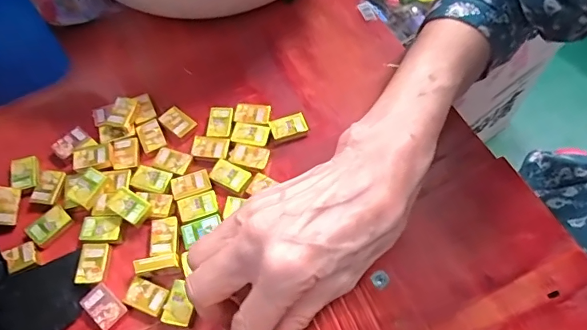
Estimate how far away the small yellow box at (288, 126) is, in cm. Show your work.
Opposite edges: (271, 132), (306, 122)
True size ≈ 2.7 cm
Size in pixels = √((306 - 271)² + (132 - 122)²) = 36 px
Focal length ≈ 440 px
Depth = focal length · true size / size in pixels = 440 · 2.7 / 36 = 33.0 cm
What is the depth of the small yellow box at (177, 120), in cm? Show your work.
Opposite edges: (164, 112), (189, 132)
True size ≈ 2.3 cm
Size in pixels = √((189 - 164)² + (132 - 112)²) = 32 px
Depth = focal length · true size / size in pixels = 440 · 2.3 / 32 = 31.6 cm
